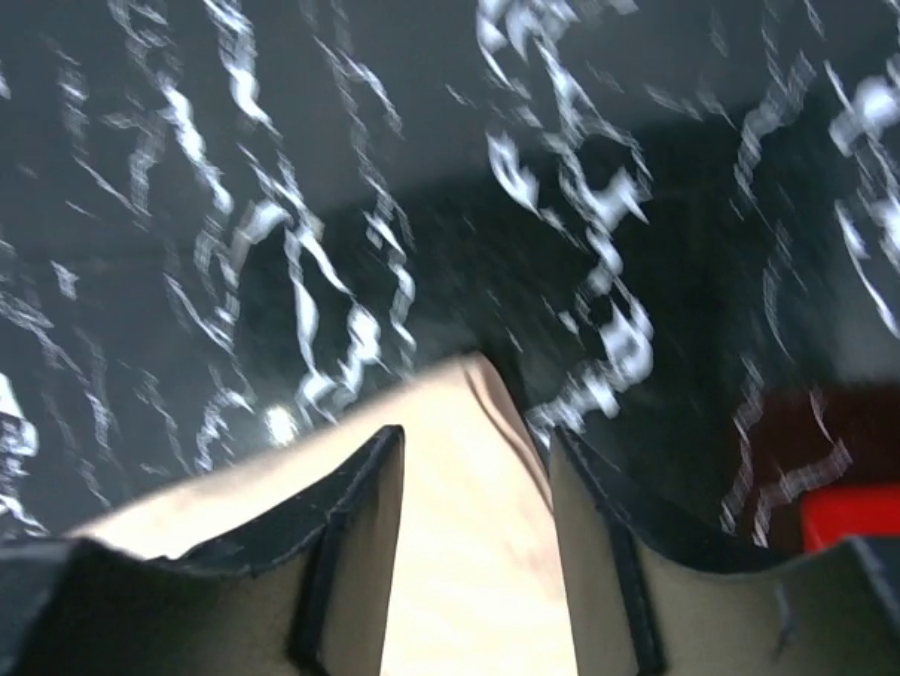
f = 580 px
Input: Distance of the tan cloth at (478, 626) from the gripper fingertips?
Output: About 14.7 cm
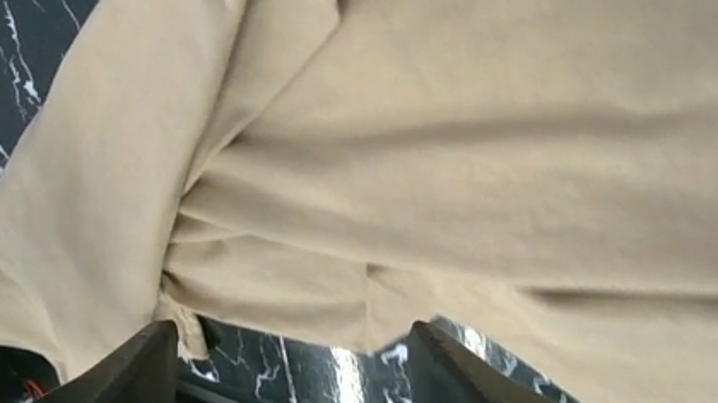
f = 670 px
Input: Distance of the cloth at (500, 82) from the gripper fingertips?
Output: About 12.3 cm
